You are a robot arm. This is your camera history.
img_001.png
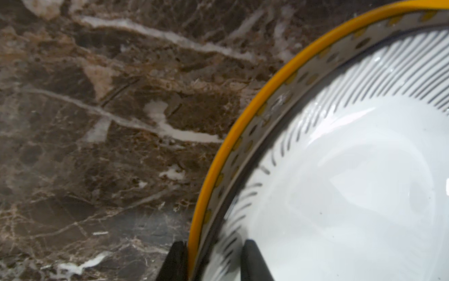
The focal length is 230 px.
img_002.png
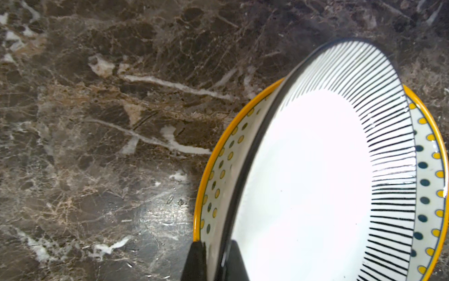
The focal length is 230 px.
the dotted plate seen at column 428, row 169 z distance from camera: 19.3 cm.
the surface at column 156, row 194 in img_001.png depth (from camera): 12.3 cm.
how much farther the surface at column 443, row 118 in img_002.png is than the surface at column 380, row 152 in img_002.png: 4.3 cm.
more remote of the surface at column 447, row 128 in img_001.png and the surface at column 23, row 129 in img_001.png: The surface at column 447, row 128 in img_001.png.
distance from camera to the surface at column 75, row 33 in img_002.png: 14.6 cm.
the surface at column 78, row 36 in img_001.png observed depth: 9.4 cm.
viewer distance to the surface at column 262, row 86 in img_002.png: 18.2 cm.
